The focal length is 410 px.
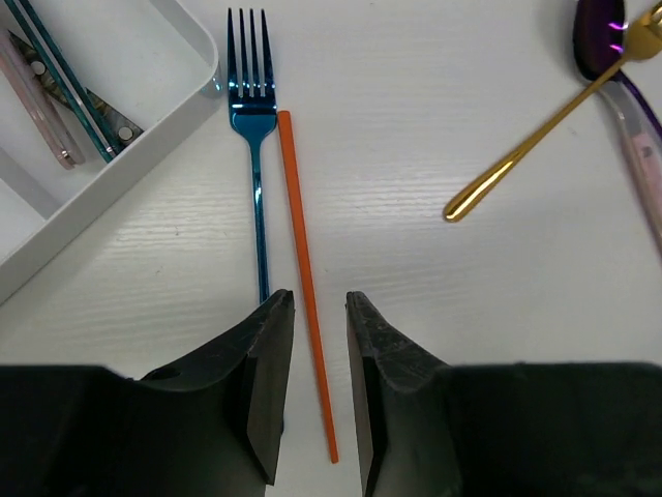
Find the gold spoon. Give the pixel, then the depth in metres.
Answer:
(538, 135), 0.233 metres

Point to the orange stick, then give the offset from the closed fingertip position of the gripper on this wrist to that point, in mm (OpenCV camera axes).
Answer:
[303,269], offset (-10, -8, 63)

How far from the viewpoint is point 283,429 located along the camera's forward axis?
216 millimetres

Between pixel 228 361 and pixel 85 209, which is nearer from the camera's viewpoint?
pixel 228 361

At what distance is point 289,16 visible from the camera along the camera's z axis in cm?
21.1

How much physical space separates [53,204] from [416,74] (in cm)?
19.6

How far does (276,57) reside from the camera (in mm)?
210

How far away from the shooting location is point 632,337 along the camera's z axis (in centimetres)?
25.1

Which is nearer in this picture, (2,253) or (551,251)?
(2,253)

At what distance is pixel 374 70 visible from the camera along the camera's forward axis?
0.718 ft

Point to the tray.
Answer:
[198,78]

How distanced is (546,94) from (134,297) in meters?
0.255

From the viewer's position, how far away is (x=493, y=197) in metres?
0.232

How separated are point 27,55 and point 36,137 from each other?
3.5 centimetres

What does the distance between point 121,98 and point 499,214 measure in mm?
209

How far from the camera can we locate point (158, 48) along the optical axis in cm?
19.8

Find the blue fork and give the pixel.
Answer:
(256, 155)

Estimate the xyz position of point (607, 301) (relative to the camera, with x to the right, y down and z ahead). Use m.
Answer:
(0.169, 0.029, 0.247)

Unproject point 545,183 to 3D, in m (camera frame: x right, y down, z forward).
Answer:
(0.125, -0.042, 0.238)

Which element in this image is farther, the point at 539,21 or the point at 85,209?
the point at 539,21

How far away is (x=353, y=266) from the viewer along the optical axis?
220mm
